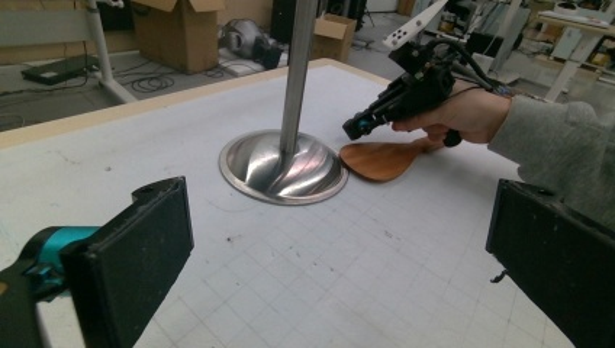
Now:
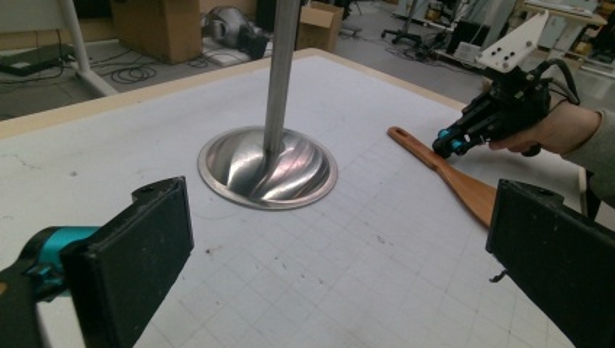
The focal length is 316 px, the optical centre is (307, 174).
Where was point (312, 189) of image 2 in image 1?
[325, 187]
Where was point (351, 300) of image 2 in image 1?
[359, 286]
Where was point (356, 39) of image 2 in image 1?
[368, 51]
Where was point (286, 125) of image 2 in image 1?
[301, 129]
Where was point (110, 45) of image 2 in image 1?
[132, 56]
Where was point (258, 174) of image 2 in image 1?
[275, 173]
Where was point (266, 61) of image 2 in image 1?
[281, 70]
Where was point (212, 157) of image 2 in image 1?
[232, 156]
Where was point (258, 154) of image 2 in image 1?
[275, 154]
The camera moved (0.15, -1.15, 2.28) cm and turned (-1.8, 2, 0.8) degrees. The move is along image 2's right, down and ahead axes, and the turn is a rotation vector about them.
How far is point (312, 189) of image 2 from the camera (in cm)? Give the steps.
In image 1: (325, 187)
Lens distortion: small
Without the rotation = (325, 187) rotated by (1.8, -2, -0.8) degrees = (314, 177)
Disparity in y = 177 - 189 = -12 px
Pixels from centre = 177 - 174 = 3 px
Depth = (focal length * move down - pixels from centre * move ahead) / disparity = (316 * (-1.15) - 3 * 2.28) / (-12) = (-363.4 - 6.84) / (-12) = -370.24 / (-12) = 30.9 cm
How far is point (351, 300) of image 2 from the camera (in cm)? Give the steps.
In image 1: (359, 286)
Lens distortion: small
Without the rotation = (359, 286) rotated by (1.8, -2, -0.8) degrees = (349, 274)
Disparity in y = 274 - 300 = -26 px
Pixels from centre = 274 - 174 = 100 px
Depth = (focal length * move down - pixels from centre * move ahead) / disparity = (316 * (-1.15) - 100 * 2.28) / (-26) = (-363.4 - 228) / (-26) = -591.4 / (-26) = 22.7 cm
